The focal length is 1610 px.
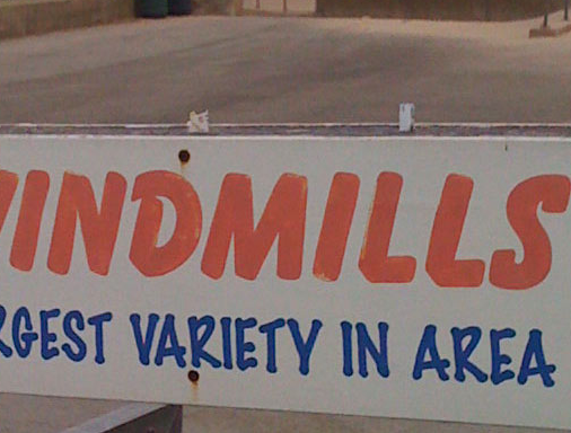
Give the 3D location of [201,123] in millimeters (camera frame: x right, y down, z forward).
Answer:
(-121, -134, 2306)

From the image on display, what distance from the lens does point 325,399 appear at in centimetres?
226

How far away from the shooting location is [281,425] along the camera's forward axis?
684cm

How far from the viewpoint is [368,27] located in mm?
27901

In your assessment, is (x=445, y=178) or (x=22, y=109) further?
(x=22, y=109)

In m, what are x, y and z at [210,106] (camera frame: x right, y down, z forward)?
(-0.80, -1.17, 17.12)

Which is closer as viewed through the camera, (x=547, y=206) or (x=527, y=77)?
(x=547, y=206)

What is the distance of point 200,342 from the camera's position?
229cm

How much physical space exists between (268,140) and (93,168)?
0.27 meters

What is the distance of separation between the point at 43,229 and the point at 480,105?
15.1 metres

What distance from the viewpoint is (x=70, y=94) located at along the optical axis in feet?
59.7

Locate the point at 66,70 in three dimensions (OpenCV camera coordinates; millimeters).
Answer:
(-2874, -1914, 20957)

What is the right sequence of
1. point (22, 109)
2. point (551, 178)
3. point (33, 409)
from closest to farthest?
point (551, 178) → point (33, 409) → point (22, 109)

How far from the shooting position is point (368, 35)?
2619 cm

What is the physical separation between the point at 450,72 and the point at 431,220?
18.8 meters

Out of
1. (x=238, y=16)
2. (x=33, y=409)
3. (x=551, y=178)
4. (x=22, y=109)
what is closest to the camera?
(x=551, y=178)

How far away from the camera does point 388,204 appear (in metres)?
2.20

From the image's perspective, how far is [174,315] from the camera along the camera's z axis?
90.4 inches

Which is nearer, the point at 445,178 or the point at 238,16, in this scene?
the point at 445,178

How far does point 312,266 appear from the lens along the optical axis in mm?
2241

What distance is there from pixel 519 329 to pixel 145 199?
0.56 m

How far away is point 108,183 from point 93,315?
20 centimetres

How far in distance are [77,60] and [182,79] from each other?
293cm
